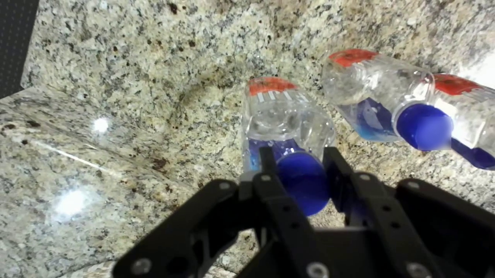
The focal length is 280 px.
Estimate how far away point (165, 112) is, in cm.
37.1
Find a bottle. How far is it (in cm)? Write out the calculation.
Position in the image: (379, 89)
Edge pixels: (379, 141), (395, 59)
Span in pixels = √((395 − 379)² + (141 − 59)²) = 84 px
True span ≈ 7.4 cm
Depth = focal length × true span / span in pixels = 280 × 7.4 / 84 = 24.7 cm
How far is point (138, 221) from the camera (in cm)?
30.0
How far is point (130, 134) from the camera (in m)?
0.36
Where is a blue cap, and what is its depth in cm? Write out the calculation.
Position in the image: (301, 171)
Edge pixels: (290, 153), (321, 209)
Span in pixels = √((321 − 290)² + (209 − 153)²) = 64 px
True span ≈ 3.5 cm
Depth = focal length × true span / span in pixels = 280 × 3.5 / 64 = 15.3 cm
